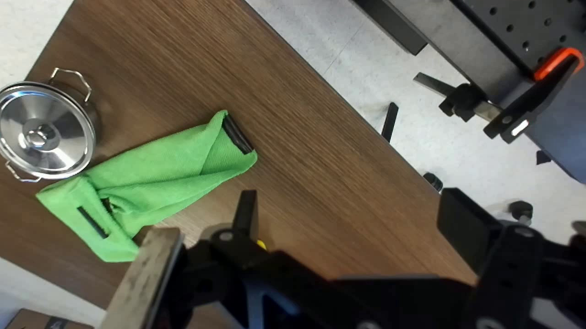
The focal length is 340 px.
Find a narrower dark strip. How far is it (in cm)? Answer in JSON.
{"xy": [92, 222], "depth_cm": 39.3}
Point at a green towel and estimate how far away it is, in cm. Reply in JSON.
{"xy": [146, 169], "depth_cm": 38.1}
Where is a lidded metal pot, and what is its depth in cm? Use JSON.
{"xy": [43, 133], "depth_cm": 32.8}
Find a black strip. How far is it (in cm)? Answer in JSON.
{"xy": [237, 135], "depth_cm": 36.9}
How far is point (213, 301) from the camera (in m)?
0.12
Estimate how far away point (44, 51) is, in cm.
33.1
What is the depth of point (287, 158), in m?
0.39
